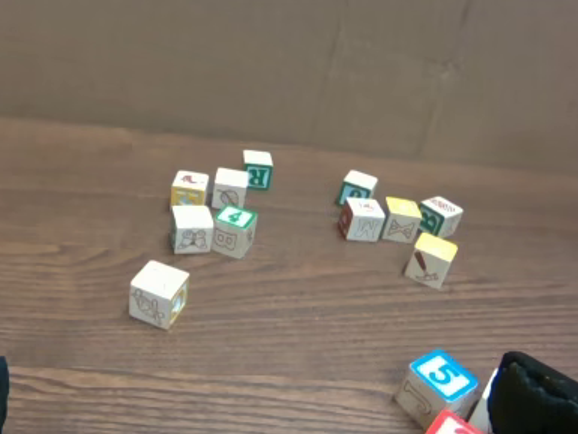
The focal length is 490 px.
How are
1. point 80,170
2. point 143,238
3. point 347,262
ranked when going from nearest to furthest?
1. point 143,238
2. point 347,262
3. point 80,170

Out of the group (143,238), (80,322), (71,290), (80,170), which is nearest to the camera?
(80,322)

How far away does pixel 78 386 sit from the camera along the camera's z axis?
271 millimetres

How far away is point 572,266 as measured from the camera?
50.2 cm

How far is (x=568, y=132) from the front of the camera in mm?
687

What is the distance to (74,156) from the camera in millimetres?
502

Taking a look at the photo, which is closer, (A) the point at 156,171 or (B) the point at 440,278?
(B) the point at 440,278

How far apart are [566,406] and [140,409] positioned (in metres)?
0.24

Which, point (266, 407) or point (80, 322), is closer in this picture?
point (266, 407)

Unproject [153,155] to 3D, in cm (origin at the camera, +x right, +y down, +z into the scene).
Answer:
(-15.4, -7.0, 54.0)

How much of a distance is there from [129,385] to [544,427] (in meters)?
0.25

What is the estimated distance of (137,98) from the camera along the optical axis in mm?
587

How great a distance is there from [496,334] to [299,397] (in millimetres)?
176

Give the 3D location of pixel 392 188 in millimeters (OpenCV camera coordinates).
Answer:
(117, -33, 579)

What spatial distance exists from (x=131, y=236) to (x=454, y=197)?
0.37 meters

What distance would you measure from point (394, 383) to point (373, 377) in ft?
0.04

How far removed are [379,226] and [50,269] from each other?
0.931ft

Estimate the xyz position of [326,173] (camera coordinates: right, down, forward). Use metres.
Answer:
(0.042, -0.051, 0.584)

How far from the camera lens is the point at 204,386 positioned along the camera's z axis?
11.44 inches

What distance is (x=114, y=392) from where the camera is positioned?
27.3 cm

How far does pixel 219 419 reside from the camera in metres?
0.27

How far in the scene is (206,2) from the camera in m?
0.54

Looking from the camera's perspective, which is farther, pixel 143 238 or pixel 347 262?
pixel 347 262
